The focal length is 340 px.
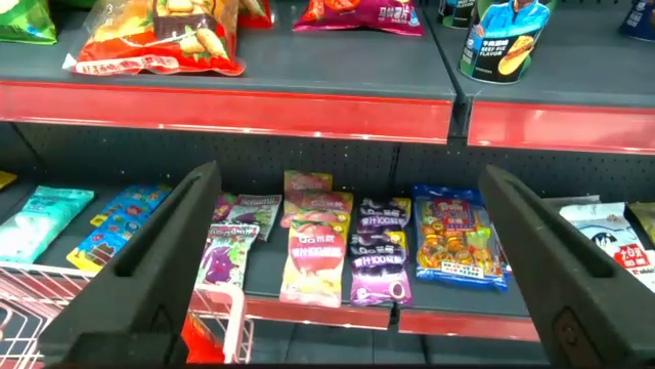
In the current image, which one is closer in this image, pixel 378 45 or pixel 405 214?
pixel 378 45

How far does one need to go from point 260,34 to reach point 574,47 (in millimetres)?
380

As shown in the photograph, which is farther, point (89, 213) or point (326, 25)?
point (89, 213)

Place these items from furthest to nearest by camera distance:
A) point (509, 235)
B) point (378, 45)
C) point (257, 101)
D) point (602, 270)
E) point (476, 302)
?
point (476, 302)
point (378, 45)
point (257, 101)
point (509, 235)
point (602, 270)

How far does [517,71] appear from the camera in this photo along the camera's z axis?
31.6cm

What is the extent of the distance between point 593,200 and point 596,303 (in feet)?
2.759

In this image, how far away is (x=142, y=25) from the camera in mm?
331

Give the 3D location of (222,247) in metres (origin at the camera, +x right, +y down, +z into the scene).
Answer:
(-0.201, 0.110, 0.644)

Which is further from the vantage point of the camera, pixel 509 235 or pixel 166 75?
pixel 166 75

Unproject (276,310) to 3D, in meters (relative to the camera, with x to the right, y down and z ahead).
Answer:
(-0.090, 0.217, 0.606)

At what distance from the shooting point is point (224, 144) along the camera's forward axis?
2.400 ft

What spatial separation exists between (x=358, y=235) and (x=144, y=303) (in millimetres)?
629

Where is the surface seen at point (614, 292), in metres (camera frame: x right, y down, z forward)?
(0.064, 0.023, 0.073)

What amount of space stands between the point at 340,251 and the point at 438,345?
517 mm

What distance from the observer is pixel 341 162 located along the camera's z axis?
744mm

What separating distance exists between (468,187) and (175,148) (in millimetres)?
672

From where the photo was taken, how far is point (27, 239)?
659 mm

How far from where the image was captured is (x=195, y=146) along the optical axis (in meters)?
0.739

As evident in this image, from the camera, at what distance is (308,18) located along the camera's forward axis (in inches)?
16.88

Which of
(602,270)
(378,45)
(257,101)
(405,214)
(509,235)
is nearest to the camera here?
(602,270)

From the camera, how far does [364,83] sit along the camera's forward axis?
320 mm

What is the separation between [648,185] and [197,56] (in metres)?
0.943

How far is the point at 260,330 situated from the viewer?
0.946 meters
